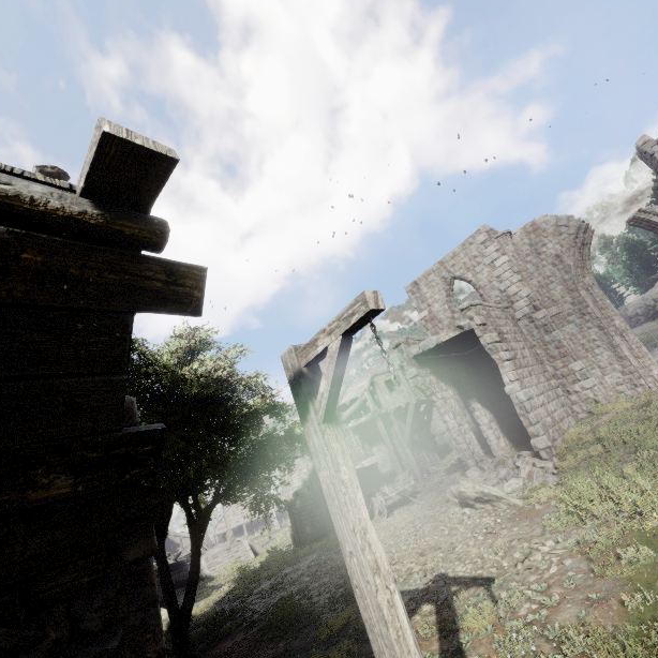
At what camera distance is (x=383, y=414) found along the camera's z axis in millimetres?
24631

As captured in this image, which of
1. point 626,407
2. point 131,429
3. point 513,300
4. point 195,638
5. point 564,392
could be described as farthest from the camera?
point 513,300

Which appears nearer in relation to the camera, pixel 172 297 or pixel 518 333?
pixel 172 297

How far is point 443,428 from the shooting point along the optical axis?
50.9 metres

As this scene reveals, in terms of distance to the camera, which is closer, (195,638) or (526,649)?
(526,649)

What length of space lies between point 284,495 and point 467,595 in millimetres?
19006

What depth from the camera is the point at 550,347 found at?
54.3ft

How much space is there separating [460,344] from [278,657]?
1371 cm

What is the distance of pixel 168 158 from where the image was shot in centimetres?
240

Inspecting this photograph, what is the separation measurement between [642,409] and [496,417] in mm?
6011

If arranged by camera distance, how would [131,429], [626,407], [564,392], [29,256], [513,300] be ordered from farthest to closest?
[513,300] > [564,392] > [626,407] > [131,429] > [29,256]

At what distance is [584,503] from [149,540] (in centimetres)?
914

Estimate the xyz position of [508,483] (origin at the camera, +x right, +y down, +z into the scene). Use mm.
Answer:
(5620, 4856, 10676)

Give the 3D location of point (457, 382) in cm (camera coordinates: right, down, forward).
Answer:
(647, 270, 1729)

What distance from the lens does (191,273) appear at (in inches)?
120

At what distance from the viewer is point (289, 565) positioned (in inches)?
692

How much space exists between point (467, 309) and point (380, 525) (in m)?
10.6

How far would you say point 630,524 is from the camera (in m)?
6.42

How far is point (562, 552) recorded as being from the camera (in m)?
6.71

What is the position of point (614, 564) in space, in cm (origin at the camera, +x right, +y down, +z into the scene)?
(480, 395, 571)

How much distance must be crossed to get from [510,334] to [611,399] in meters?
4.99

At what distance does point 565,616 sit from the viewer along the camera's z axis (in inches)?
202
